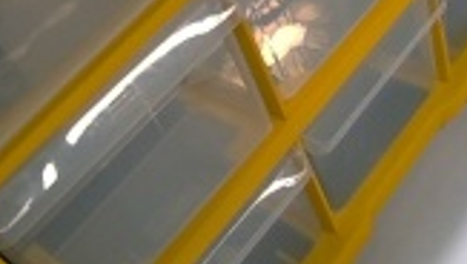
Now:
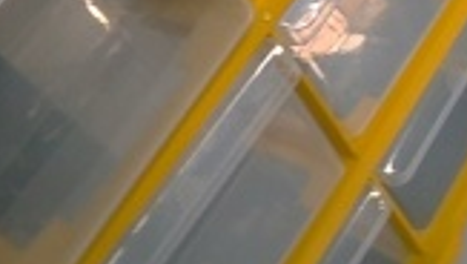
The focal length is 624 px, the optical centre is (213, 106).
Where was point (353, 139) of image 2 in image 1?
[284, 100]
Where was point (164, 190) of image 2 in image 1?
[97, 101]
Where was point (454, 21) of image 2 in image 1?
[391, 10]
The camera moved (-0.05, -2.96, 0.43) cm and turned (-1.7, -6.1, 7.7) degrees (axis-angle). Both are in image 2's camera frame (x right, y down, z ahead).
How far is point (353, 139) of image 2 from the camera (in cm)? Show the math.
Same point in image 1: (284, 100)
Lens distortion: small
With the camera's turn undone = (284, 100) rotated by (1.7, 6.1, -7.7) degrees = (350, 67)
Parallax in y = 67 - 139 = -72 px
Pixels from centre = 67 - 106 = -39 px
Depth = (focal length * move down - pixels from centre * move ahead) / parallax = (624 * (-2.96) - (-39) * 0.43) / (-72) = (-1847.04 - (-16.77)) / (-72) = -1830.27 / (-72) = 25.4 cm
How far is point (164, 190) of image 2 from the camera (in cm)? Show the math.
Same point in image 1: (97, 101)
Lens distortion: small
With the camera's turn undone = (97, 101) rotated by (1.7, 6.1, -7.7) degrees = (164, 94)
Parallax in y = 94 - 190 = -96 px
Pixels from centre = 94 - 106 = -12 px
Depth = (focal length * move down - pixels from centre * move ahead) / parallax = (624 * (-2.96) - (-12) * 0.43) / (-96) = (-1847.04 - (-5.16)) / (-96) = -1841.88 / (-96) = 19.2 cm
